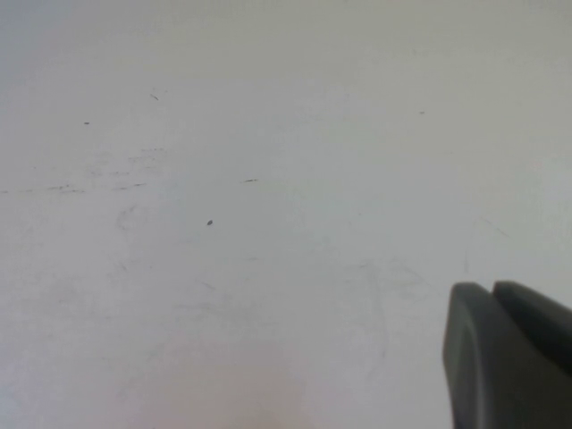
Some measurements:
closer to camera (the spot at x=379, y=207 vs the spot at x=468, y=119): The spot at x=379, y=207.
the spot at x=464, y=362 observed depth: 108mm.
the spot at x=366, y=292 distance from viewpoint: 311mm.
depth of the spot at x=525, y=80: 461mm.
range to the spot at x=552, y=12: 551mm.
